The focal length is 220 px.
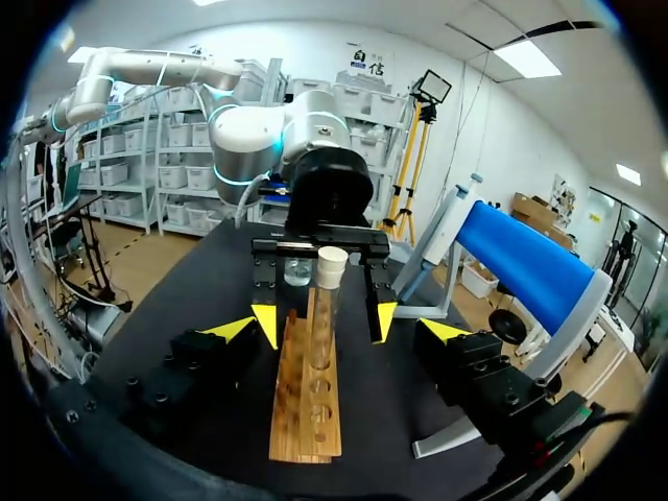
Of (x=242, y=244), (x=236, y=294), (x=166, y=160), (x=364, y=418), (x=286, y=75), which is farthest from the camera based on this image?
(x=166, y=160)

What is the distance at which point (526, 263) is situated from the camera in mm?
162

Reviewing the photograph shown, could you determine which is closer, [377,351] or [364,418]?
[364,418]

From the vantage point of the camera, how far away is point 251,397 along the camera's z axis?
220 mm

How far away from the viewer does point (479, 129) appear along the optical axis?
2079mm

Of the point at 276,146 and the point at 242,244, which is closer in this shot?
the point at 276,146

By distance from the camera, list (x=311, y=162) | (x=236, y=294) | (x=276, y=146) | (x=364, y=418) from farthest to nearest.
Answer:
(x=236, y=294)
(x=276, y=146)
(x=364, y=418)
(x=311, y=162)

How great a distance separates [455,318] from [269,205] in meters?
2.070

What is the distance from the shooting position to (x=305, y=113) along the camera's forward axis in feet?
0.878

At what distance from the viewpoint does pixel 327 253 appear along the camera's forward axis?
6.21 inches

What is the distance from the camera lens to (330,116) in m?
0.263

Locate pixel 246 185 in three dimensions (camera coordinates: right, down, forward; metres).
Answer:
(-0.144, -0.093, 0.317)

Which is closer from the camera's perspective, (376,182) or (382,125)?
(382,125)

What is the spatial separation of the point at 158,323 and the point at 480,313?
88.64 inches

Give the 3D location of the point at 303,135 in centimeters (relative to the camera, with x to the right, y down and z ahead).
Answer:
(-4.3, -13.1, 24.0)

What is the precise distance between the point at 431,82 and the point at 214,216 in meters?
2.199

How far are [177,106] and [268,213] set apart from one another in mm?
1497

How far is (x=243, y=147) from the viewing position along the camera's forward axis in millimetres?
258

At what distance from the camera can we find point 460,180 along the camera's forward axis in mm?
2348

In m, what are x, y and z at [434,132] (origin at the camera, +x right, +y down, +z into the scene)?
(1.089, -1.272, 2.097)

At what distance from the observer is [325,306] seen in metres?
0.168

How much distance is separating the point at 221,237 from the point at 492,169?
309.4 cm

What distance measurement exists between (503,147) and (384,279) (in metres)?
3.243
